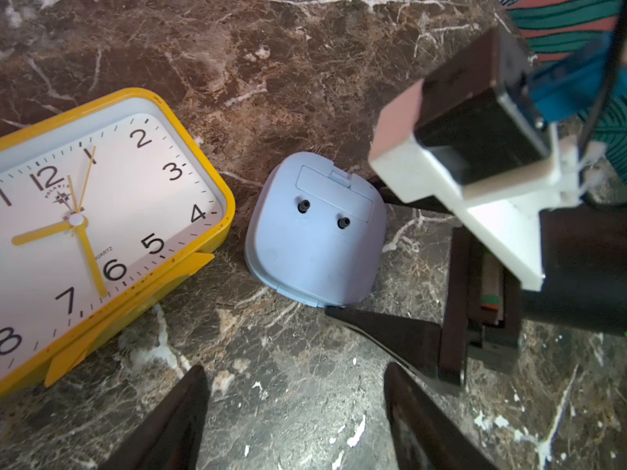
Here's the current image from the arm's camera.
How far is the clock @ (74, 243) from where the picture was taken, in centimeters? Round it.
13 centimeters
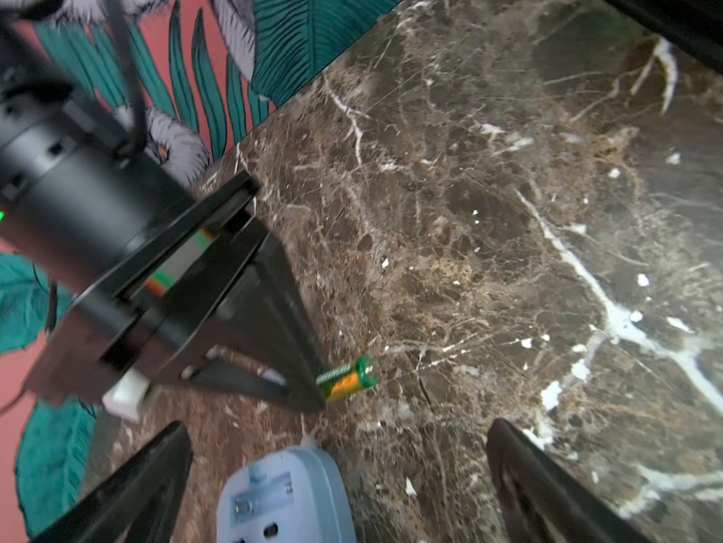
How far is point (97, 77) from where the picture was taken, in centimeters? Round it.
43 centimeters
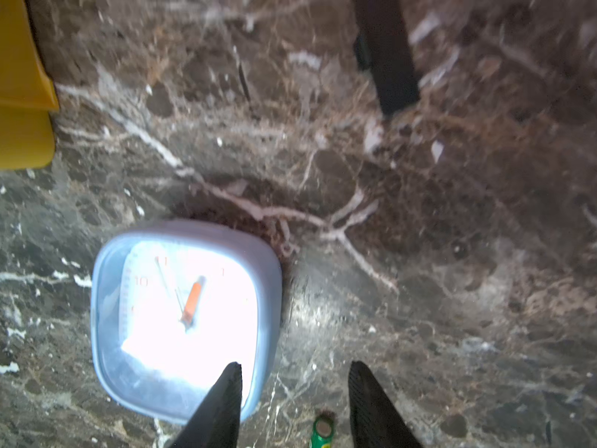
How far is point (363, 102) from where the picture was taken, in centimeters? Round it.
12 centimeters
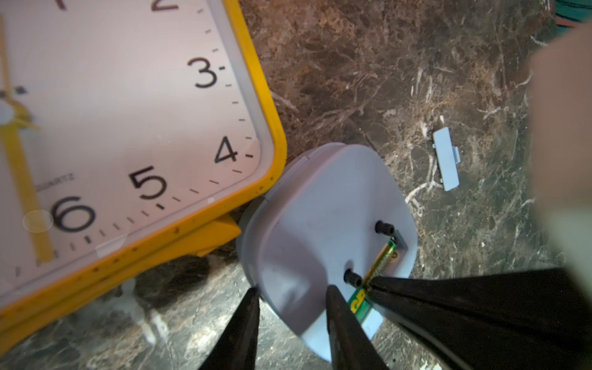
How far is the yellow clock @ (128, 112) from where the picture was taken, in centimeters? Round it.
7 centimeters
